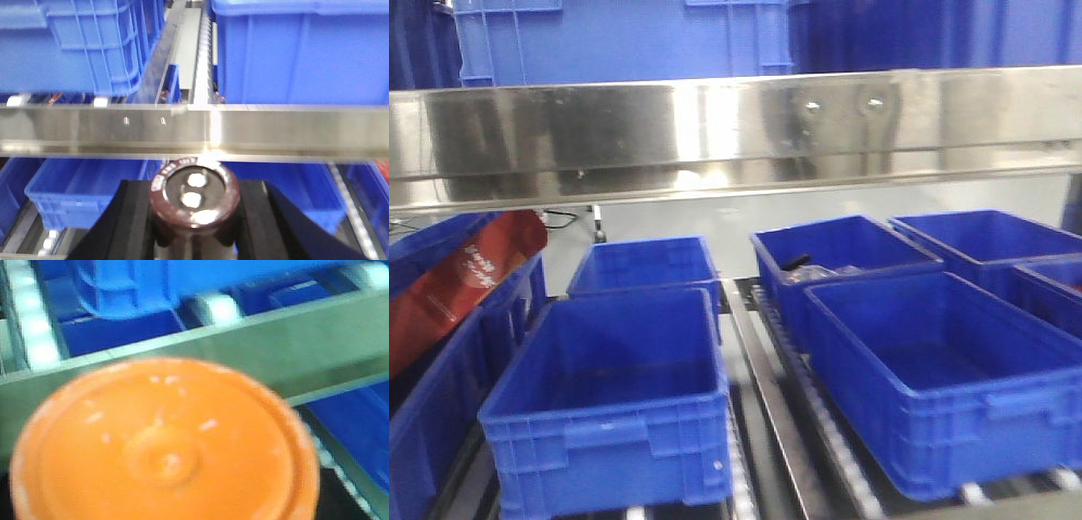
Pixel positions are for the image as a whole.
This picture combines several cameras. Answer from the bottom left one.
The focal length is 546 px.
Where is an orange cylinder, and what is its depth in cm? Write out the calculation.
Location: (167, 474)
Edge pixels: (11, 498), (318, 498)
Apparent span = 318 - 11 = 307 px
True span ≈ 4.6 cm
Depth = focal length · true span / apparent span = 546 · 4.6 / 307 = 8.2 cm
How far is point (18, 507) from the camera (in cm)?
8.2
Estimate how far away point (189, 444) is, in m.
0.089
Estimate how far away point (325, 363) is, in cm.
44.8
